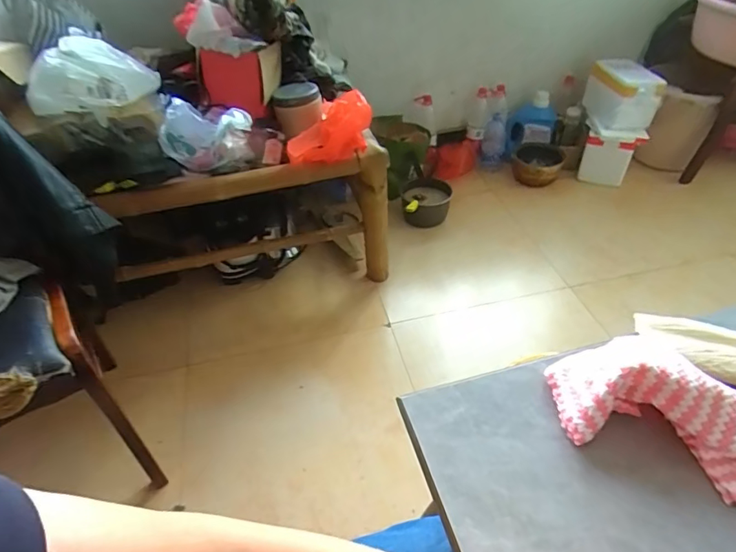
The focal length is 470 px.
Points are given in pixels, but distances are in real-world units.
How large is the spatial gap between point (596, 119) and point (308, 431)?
5.107ft

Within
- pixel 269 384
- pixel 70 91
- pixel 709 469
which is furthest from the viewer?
pixel 269 384

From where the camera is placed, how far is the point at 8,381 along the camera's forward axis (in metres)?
0.743

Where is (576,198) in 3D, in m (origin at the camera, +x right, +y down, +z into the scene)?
(0.794, -0.297, 1.819)

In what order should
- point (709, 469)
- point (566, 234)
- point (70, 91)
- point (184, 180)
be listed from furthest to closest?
point (566, 234) → point (184, 180) → point (70, 91) → point (709, 469)

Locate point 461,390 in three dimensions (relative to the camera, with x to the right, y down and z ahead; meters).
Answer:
(0.105, 0.129, 0.534)

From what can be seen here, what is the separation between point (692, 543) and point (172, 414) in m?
1.147

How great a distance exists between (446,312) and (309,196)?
0.671 m

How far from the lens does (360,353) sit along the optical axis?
4.355 feet

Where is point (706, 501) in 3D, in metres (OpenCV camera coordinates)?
(0.312, 0.208, 0.440)

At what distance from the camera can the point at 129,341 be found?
1351 mm

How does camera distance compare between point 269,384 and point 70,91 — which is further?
point 269,384

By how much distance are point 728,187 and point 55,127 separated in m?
2.258

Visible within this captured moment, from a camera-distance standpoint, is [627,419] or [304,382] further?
[304,382]

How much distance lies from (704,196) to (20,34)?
2252 mm

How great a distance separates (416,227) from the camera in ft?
5.722

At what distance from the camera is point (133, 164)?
3.509 feet

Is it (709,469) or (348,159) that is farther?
(348,159)

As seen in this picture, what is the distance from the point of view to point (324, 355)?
1.329m

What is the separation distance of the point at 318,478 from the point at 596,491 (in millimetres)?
771

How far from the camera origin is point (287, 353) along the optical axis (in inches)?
52.31

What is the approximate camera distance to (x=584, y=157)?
1878 mm

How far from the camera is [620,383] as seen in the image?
0.470 m
